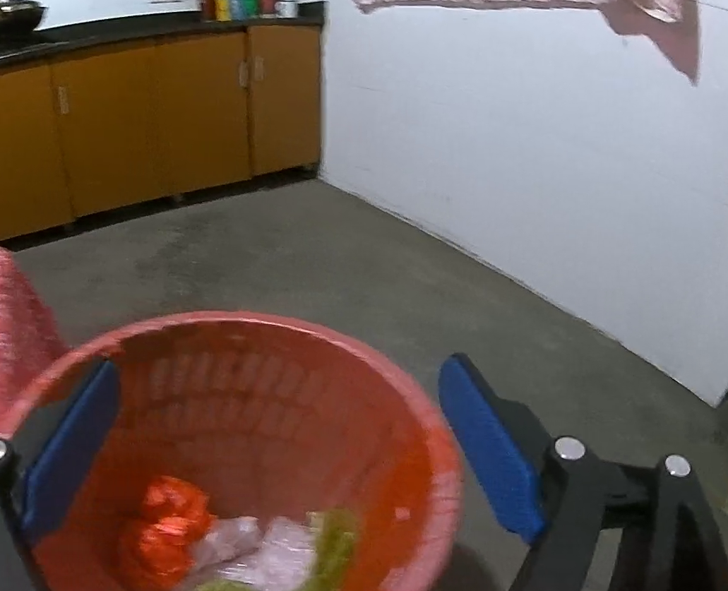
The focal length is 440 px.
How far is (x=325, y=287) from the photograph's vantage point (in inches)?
50.62

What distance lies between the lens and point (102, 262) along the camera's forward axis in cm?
129.0

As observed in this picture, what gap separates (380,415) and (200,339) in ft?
0.497

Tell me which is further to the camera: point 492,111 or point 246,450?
point 492,111

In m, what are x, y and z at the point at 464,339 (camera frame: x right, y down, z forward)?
(0.265, 0.117, 1.120)

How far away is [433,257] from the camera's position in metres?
1.477

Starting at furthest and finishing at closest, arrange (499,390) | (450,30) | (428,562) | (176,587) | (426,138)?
(426,138) > (450,30) > (499,390) > (176,587) > (428,562)

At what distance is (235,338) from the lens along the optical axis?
33.4 cm

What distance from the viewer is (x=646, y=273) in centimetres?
99.3

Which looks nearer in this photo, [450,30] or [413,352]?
[413,352]

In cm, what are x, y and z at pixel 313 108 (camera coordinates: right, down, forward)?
(-21.2, -84.6, 183.1)

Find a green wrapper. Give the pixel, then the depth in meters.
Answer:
(324, 572), 0.297 meters

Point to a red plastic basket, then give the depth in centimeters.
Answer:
(256, 330), 33.1 centimeters

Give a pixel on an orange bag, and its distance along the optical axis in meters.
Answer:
(164, 534), 0.287 meters

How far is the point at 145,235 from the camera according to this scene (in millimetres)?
1480

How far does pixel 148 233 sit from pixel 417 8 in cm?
130.0

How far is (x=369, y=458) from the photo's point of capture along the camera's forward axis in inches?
12.60

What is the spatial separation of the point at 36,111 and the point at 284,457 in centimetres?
150.2

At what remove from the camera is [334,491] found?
14.27 inches

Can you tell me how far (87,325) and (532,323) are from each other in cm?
125.0
